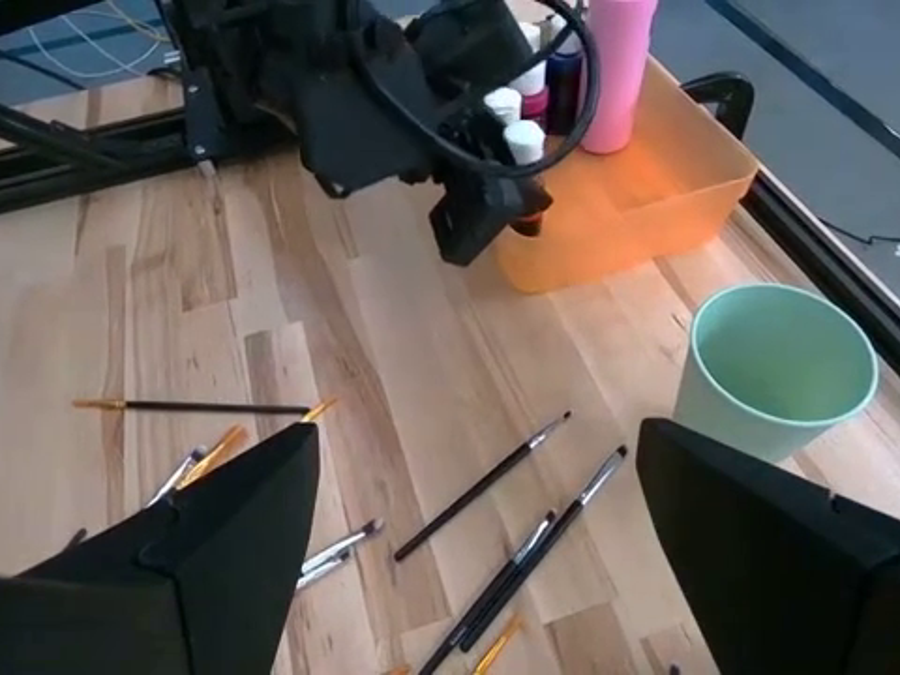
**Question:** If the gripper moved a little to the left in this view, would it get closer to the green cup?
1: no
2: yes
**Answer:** 1: no

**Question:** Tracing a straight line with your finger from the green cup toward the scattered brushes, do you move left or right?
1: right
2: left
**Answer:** 2: left

